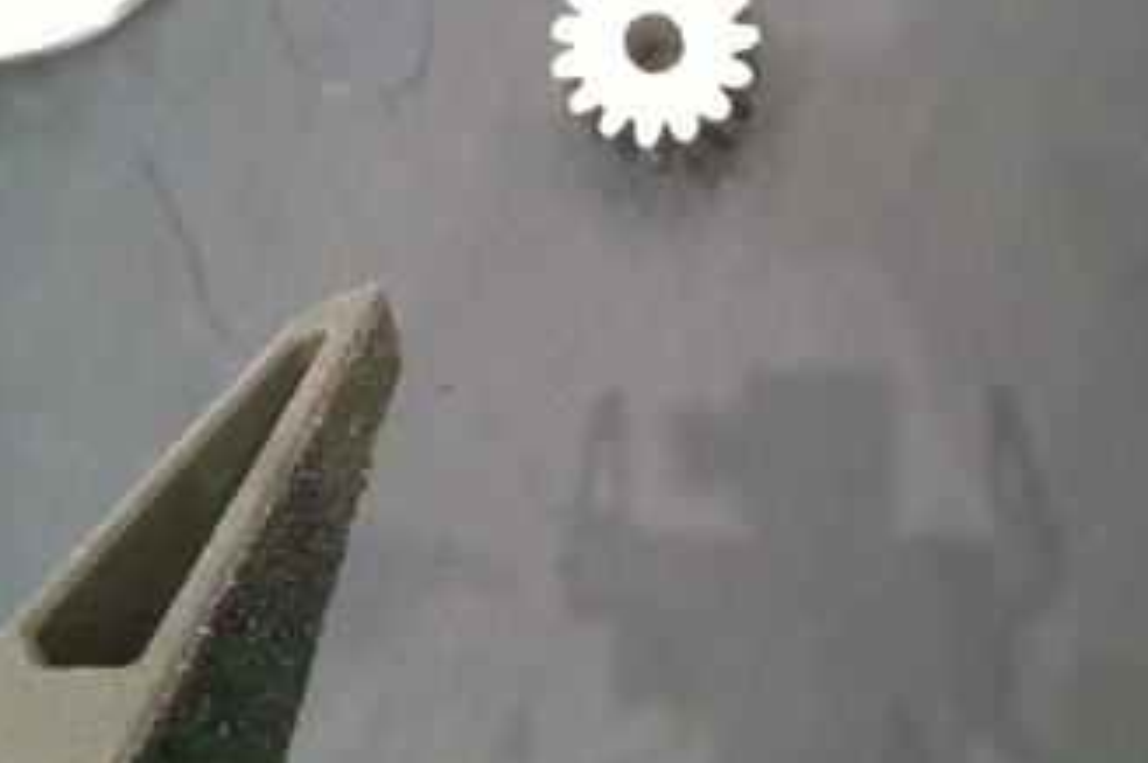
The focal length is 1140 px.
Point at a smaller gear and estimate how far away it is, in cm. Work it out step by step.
Pixel: (656, 36)
Endpoints: (570, 12), (755, 79)
Size in the image = sqrt((755 - 570)^2 + (79 - 12)^2) = 197 px
Actual size: about 4.8 cm
Distance = focal length * actual size / size in the image = 1140 * 4.8 / 197 = 27.8 cm
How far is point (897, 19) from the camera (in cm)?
30.3
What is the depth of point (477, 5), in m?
0.309
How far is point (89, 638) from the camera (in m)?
0.082
